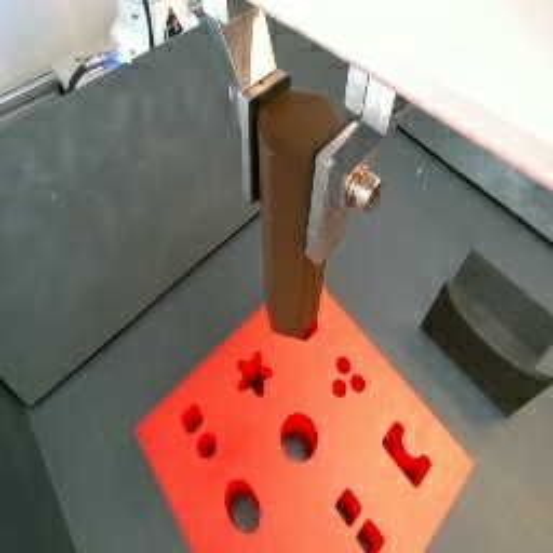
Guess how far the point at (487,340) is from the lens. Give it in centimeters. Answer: 36.2
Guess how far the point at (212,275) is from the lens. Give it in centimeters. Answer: 46.8
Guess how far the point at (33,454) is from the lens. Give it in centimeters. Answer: 34.8
